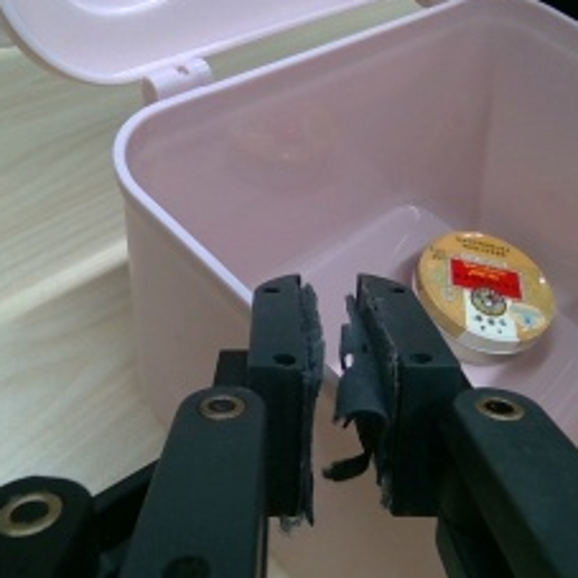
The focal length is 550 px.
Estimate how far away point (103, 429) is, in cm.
22.3
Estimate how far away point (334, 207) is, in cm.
27.1
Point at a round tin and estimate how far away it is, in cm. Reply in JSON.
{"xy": [482, 289], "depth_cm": 27.0}
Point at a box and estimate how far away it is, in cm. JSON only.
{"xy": [467, 120], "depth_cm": 28.1}
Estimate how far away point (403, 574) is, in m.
0.114
